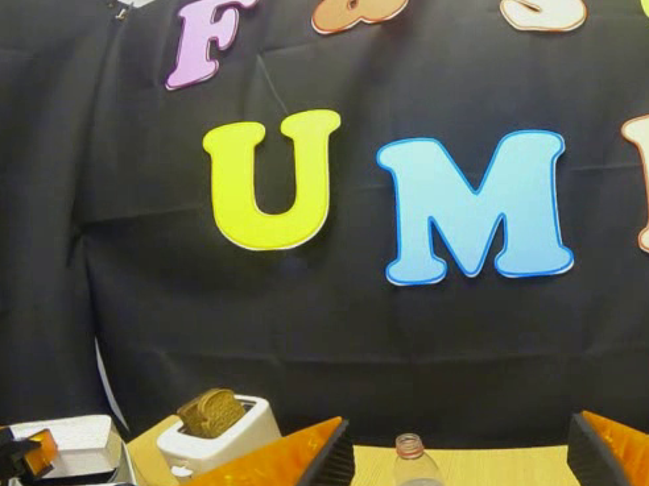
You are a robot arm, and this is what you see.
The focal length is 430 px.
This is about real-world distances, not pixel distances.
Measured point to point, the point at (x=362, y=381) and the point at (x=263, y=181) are 50.1 cm apart.
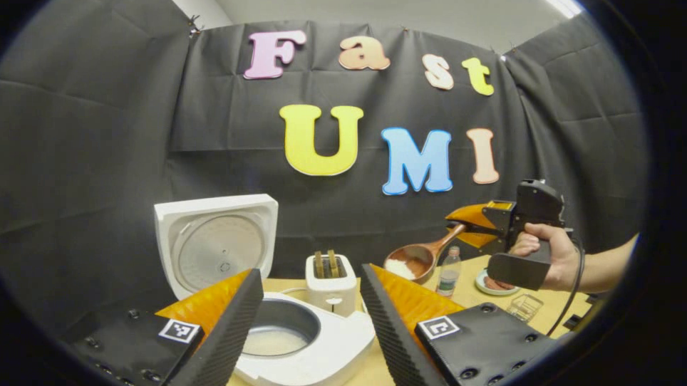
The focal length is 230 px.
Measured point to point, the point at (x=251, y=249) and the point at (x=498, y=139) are 130.5 cm apart.
